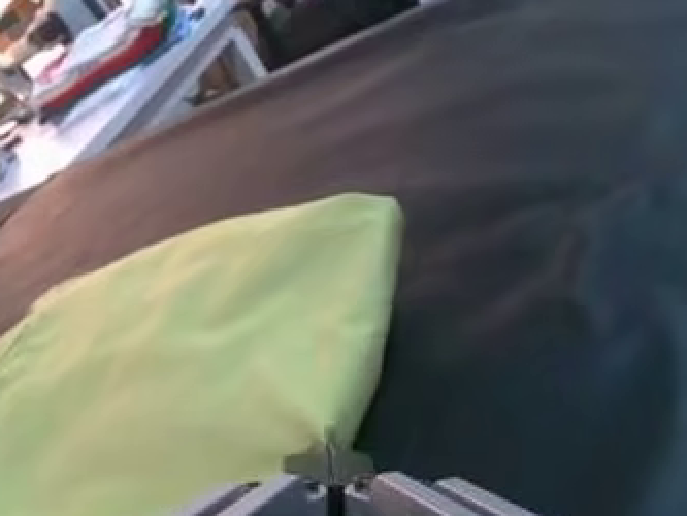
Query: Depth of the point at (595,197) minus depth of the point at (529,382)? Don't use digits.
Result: six centimetres
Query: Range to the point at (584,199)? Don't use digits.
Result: twenty-nine centimetres
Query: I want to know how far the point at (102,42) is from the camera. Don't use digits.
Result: one hundred twelve centimetres
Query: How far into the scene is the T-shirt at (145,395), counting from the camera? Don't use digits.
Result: twenty-eight centimetres
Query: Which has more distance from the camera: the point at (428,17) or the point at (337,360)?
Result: the point at (428,17)
